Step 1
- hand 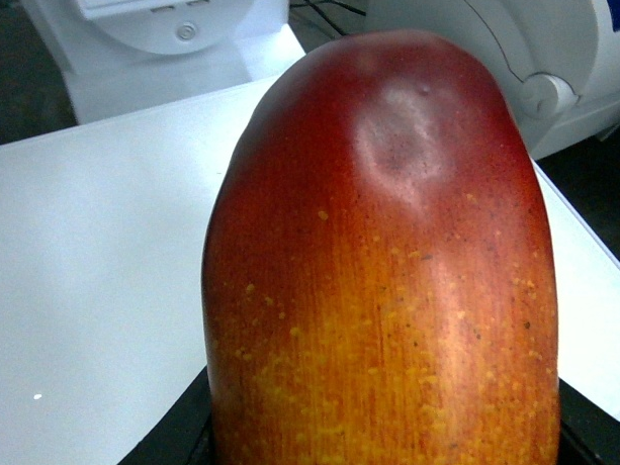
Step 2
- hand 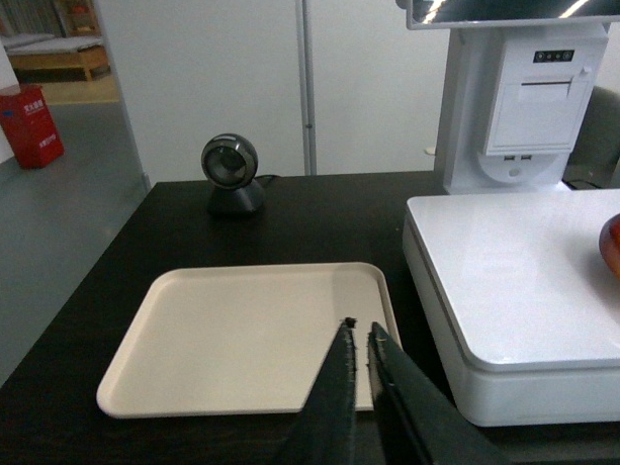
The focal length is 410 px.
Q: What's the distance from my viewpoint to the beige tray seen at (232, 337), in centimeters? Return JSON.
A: {"result_cm": 46.0}
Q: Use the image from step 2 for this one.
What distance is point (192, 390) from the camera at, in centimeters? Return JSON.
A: {"result_cm": 39.9}
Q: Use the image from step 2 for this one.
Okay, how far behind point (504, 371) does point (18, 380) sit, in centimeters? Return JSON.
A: {"result_cm": 11.4}
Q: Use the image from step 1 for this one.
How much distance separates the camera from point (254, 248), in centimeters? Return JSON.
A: {"result_cm": 6.4}
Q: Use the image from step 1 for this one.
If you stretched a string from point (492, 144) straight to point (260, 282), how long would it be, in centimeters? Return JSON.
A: {"result_cm": 4.4}
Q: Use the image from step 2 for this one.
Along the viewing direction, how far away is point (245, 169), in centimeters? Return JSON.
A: {"result_cm": 67.0}
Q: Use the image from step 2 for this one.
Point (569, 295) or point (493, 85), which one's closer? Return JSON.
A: {"result": "point (569, 295)"}
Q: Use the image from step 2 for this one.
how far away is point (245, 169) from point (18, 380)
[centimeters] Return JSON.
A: {"result_cm": 40.6}
